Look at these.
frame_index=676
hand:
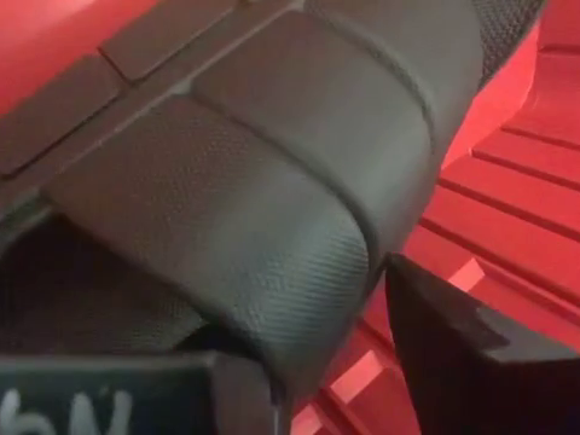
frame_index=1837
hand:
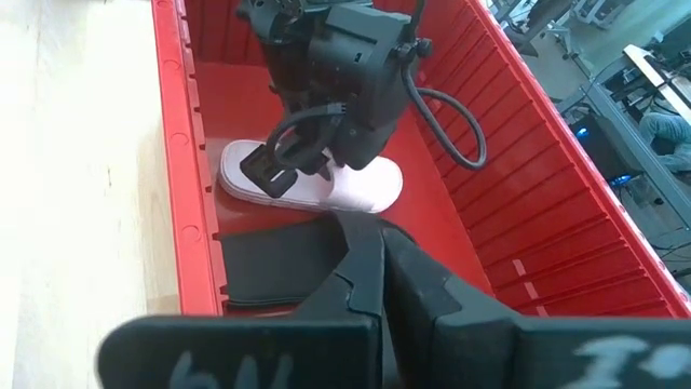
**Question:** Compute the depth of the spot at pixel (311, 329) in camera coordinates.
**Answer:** 35 millimetres

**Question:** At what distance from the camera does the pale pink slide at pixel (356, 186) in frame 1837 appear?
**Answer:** 449 millimetres

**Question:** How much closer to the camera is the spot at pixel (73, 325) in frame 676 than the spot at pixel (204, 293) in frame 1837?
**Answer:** 110 millimetres

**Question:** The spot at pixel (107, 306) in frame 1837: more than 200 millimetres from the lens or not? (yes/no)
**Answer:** Yes

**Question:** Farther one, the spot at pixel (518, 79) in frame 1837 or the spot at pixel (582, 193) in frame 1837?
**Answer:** The spot at pixel (518, 79) in frame 1837

